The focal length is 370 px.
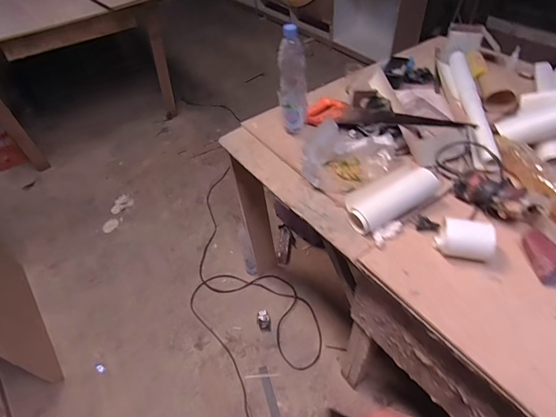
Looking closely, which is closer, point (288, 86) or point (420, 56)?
point (288, 86)

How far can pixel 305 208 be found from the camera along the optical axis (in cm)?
102.0

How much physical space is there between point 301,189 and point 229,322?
91.2 centimetres

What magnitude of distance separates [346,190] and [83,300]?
1.504 metres

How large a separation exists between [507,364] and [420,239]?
31.4 cm

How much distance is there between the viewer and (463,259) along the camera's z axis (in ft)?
2.811

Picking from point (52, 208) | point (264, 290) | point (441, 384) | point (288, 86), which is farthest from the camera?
point (52, 208)

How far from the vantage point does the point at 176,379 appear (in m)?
1.552

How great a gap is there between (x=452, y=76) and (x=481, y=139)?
0.419m

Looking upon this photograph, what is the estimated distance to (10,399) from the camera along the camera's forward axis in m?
1.523

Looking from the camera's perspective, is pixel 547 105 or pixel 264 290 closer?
pixel 547 105

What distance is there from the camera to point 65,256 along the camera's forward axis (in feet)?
6.728

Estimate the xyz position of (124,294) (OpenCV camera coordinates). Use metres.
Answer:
(-0.767, 0.426, 1.846)

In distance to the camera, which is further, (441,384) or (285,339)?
(285,339)

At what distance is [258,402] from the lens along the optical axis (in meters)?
1.473

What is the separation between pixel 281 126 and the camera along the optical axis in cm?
128.0

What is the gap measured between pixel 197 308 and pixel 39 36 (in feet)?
5.938

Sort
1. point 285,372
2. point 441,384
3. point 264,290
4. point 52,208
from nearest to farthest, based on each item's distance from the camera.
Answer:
1. point 441,384
2. point 285,372
3. point 264,290
4. point 52,208

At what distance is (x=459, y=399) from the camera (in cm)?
87.2

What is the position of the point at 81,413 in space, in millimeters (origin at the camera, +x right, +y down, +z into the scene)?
(-786, 819, 1483)

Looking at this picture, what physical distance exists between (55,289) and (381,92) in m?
1.819

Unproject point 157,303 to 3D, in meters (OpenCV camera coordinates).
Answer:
(-0.581, 0.460, 1.793)

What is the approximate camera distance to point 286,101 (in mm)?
1162
